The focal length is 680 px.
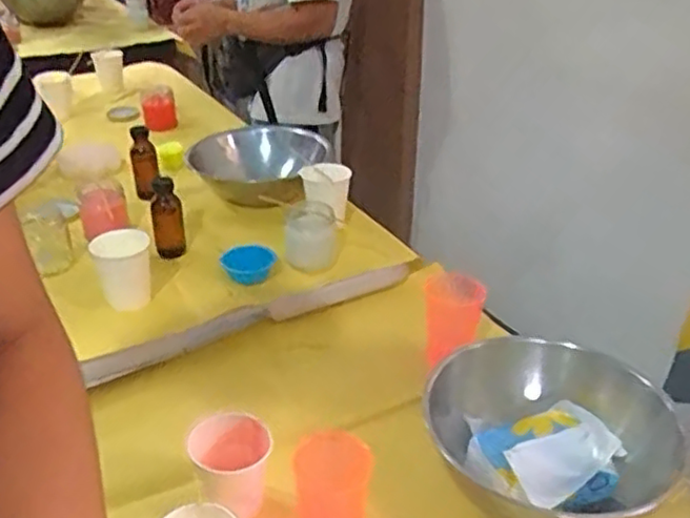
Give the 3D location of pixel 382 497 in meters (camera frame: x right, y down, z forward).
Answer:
(0.036, 0.235, 0.672)

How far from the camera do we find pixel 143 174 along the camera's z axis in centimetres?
110.9

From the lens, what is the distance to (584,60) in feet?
4.549

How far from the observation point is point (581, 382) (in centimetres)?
71.5

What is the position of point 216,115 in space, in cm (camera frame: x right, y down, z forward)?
(-29.6, -33.1, 156.4)

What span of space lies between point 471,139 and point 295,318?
3.305 ft

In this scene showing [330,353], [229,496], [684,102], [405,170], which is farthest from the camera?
[405,170]

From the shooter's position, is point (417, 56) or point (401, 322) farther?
point (417, 56)

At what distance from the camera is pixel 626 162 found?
136.7 cm

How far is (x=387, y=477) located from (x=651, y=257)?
93.8 centimetres

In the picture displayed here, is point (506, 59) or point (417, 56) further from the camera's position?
point (417, 56)

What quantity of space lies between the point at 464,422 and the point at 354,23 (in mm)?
1343

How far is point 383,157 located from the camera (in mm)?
1903

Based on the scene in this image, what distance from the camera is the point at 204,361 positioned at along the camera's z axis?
0.848m

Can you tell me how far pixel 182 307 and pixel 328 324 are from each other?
19.1cm

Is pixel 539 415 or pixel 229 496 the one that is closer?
pixel 229 496

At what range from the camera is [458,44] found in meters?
1.677

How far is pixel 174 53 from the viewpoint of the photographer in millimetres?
2277

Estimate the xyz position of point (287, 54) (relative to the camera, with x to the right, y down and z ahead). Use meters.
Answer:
(-0.132, -0.470, 1.572)

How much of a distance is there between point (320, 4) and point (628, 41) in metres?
0.620

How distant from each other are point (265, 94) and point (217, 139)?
48.6 cm

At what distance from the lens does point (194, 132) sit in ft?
5.011

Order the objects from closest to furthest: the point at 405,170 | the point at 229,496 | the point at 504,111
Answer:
the point at 229,496 < the point at 504,111 < the point at 405,170
